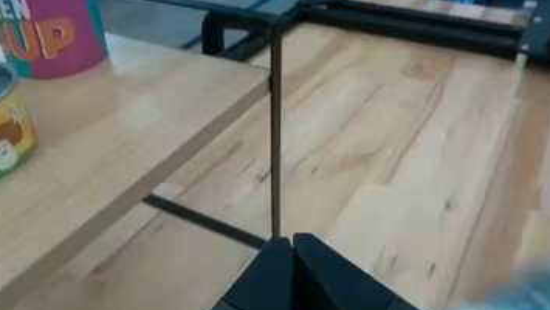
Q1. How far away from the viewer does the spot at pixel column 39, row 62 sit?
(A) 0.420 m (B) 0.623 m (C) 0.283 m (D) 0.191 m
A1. C

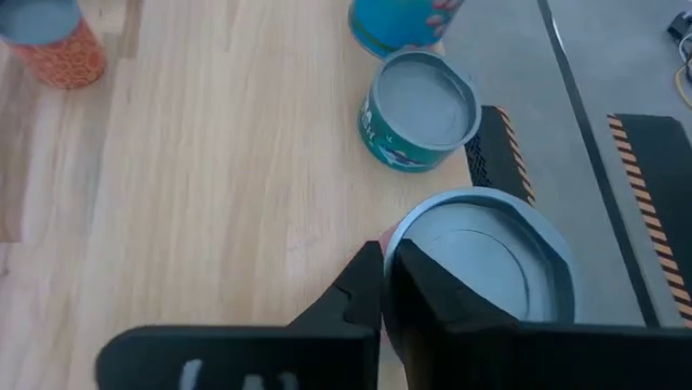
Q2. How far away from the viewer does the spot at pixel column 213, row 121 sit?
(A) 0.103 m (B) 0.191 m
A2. B

